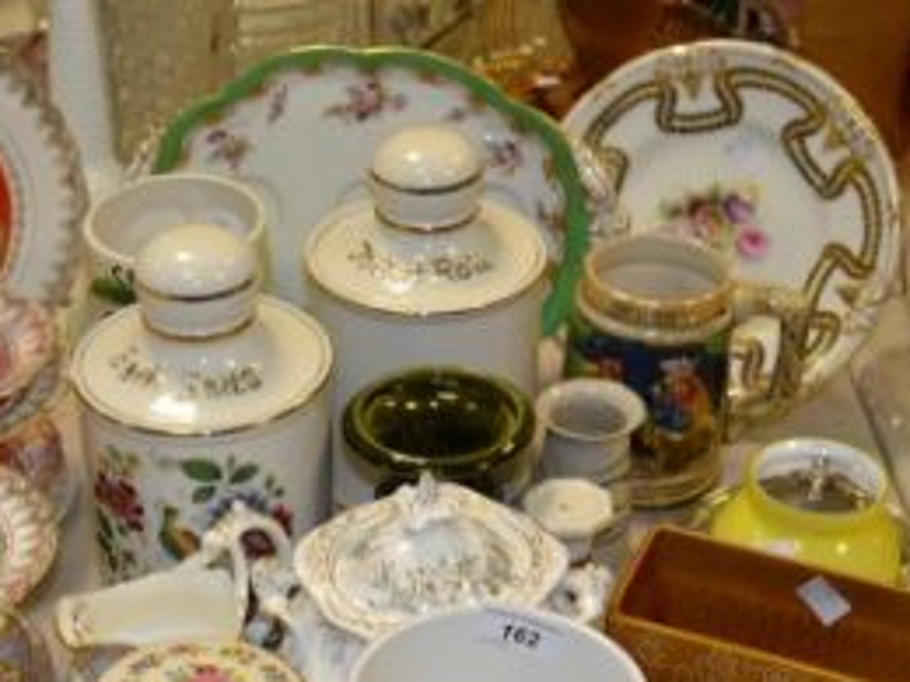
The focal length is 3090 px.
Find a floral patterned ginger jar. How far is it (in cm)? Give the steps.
Position in the image: (425, 278)
Endpoints: (362, 501), (460, 131)
Size in pixels = sqrt((460 - 362)^2 + (501 - 131)^2) = 383 px
Actual size: about 17.5 cm
Distance = focal length * actual size / size in pixels = 3090 * 17.5 / 383 = 141.2 cm
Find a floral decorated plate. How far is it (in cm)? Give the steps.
Position in the image: (344, 127)
Endpoints: (180, 117), (582, 183)
Size in pixels = sqrt((582 - 180)^2 + (183 - 117)^2) = 407 px
Actual size: about 19.8 cm
Distance = focal length * actual size / size in pixels = 3090 * 19.8 / 407 = 150.3 cm
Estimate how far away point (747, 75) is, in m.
1.544
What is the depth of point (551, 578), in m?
1.295
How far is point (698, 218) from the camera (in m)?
1.591
